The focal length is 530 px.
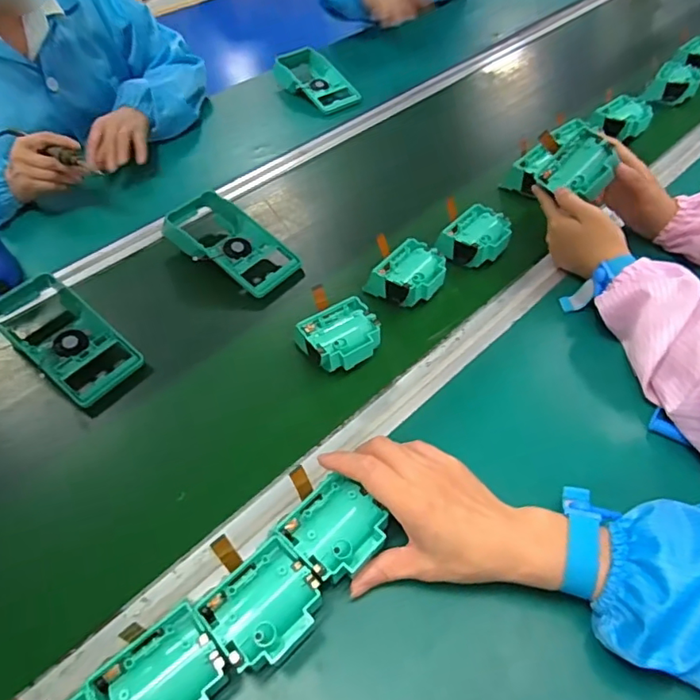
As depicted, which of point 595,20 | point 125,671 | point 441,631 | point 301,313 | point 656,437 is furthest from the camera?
point 595,20

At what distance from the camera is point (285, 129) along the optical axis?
2.947ft

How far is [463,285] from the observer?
2.062ft

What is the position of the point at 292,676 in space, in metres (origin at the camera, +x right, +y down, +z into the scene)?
(-0.040, 0.226, 0.364)

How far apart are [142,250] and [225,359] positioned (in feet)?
0.79

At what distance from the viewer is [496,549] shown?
36.6 centimetres

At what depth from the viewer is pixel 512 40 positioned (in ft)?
3.58

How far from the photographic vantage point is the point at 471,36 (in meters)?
1.27

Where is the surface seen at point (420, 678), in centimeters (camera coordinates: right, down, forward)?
(4.9, 22.7, 36.4)

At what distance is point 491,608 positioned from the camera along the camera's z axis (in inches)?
15.05

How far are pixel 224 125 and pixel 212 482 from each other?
69.9cm

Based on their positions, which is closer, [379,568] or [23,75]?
[379,568]

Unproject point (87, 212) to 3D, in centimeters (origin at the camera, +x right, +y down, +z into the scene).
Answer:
(-39.0, -20.4, 78.2)

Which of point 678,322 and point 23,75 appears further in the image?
point 23,75

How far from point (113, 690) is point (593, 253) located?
569 millimetres

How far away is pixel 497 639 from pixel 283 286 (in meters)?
0.44

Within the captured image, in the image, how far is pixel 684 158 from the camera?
763mm

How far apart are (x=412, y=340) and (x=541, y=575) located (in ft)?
0.93

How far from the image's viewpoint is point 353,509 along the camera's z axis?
0.40 meters

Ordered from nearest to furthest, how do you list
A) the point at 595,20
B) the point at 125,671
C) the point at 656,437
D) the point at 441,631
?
the point at 125,671, the point at 441,631, the point at 656,437, the point at 595,20

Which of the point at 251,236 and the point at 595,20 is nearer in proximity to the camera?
the point at 251,236

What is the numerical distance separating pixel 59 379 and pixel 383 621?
1.304 feet

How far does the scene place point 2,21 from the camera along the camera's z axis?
78.4 centimetres
